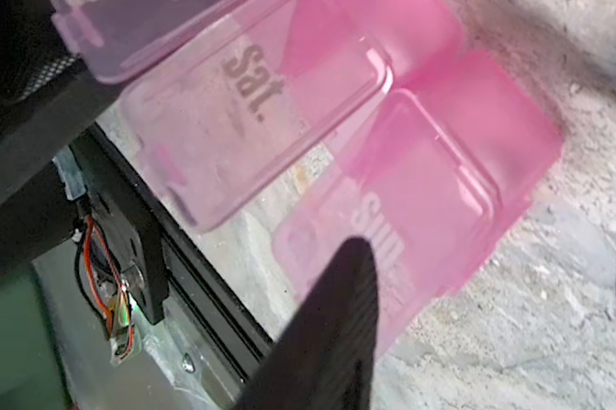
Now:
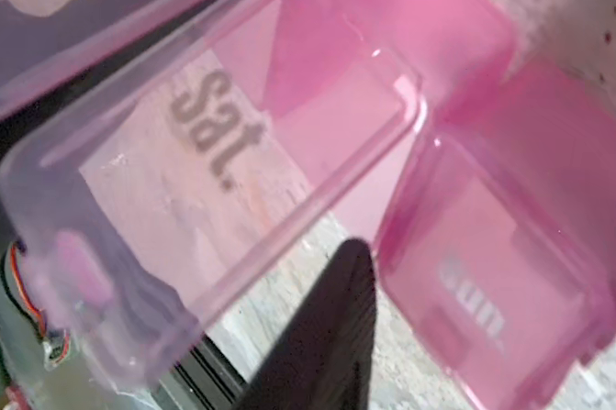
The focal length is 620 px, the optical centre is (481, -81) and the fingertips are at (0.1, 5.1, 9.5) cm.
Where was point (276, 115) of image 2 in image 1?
[291, 76]
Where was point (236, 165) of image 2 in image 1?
[265, 106]
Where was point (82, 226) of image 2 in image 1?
[168, 139]
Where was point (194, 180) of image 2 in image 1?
[238, 114]
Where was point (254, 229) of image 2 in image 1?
[274, 147]
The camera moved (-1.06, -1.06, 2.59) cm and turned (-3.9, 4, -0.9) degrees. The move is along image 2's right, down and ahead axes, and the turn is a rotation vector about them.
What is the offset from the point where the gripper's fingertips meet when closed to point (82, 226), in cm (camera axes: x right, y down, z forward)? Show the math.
Match in image 1: (168, 139)
Lens distortion: small
With the camera's turn undone = (168, 139) rotated by (3.9, -4, 0.9) degrees = (116, 95)
Parallax in y = 95 - 226 = -131 px
Pixels from centre = 95 - (-81) = 176 px
Depth = (focal length * move down - pixels from centre * move ahead) / parallax = (620 * (-1.06) - 176 * 2.59) / (-131) = (-657.2 - 455.84) / (-131) = -1113.04 / (-131) = 8.5 cm
Right of the camera ≈ -5.5 cm
Down from the camera ≈ 3.9 cm
From the fingertips = (right, down, depth) - fingertips = (-5.5, 3.9, 8.5) - (0.1, 5.1, 9.5) = (-5.6, -1.2, -1.0) cm
Would the fingertips close on that exact spot? no
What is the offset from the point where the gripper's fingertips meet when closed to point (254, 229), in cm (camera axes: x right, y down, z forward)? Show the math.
Match in image 1: (274, 147)
Lens distortion: small
With the camera's turn undone = (274, 147) rotated by (3.9, -4, 0.9) degrees = (227, 102)
Parallax in y = 102 - 229 = -127 px
Pixels from centre = 102 - (-81) = 183 px
Depth = (focal length * move down - pixels from centre * move ahead) / parallax = (620 * (-1.06) - 183 * 2.59) / (-127) = (-657.2 - 473.97) / (-127) = -1131.17 / (-127) = 8.9 cm
Right of the camera ≈ -3.3 cm
Down from the camera ≈ 4.2 cm
From the fingertips = (right, down, depth) - fingertips = (-3.3, 4.2, 8.9) - (0.1, 5.1, 9.5) = (-3.4, -0.9, -0.6) cm
Would the fingertips close on that exact spot? maybe
